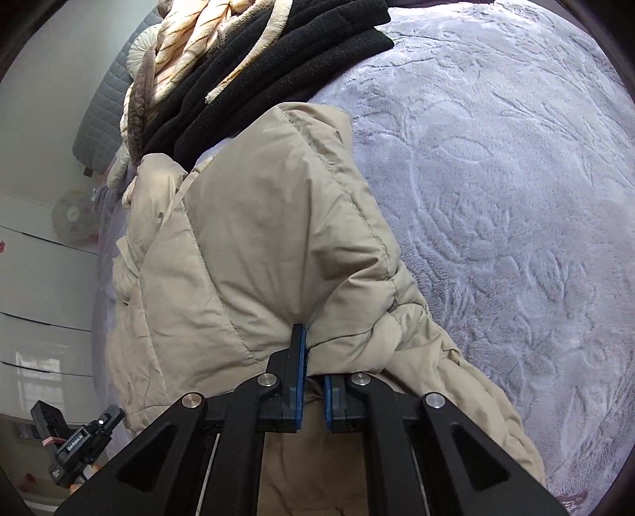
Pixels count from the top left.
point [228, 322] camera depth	11.9 cm
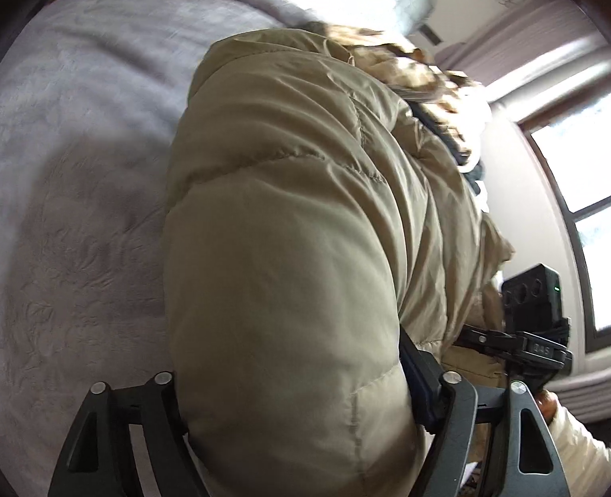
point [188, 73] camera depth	28.2 cm
